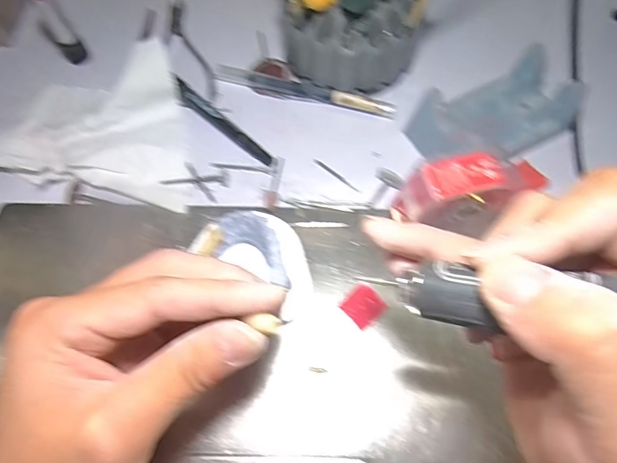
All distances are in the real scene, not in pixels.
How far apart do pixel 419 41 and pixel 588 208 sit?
278mm

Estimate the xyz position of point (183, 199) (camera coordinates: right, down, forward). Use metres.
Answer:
(-0.086, -0.022, 0.296)

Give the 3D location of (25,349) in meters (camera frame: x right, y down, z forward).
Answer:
(-0.103, 0.043, 0.156)

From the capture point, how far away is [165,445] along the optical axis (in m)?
0.229

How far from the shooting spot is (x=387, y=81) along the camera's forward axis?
329mm

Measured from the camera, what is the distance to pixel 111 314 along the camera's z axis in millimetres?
159

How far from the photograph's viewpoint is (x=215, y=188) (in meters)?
0.302

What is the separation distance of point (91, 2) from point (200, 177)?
0.856ft

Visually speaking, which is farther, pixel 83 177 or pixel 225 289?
pixel 83 177

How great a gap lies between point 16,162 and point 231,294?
9.05 inches

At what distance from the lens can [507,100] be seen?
32.5 cm

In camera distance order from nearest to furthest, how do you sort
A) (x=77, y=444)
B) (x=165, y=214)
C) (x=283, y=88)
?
1. (x=77, y=444)
2. (x=165, y=214)
3. (x=283, y=88)

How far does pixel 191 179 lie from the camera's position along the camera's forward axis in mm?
306

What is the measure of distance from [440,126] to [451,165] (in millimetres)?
48

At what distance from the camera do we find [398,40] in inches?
11.69

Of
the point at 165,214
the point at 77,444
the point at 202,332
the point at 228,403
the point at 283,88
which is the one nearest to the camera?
the point at 77,444

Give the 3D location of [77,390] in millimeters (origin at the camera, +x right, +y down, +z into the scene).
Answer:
(-82, 57, 153)

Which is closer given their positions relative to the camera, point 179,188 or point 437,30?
point 179,188

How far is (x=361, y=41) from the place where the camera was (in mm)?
287

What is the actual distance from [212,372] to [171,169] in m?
0.181

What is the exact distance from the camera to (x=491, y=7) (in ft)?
1.190

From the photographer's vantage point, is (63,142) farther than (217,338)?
Yes

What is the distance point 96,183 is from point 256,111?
127 mm
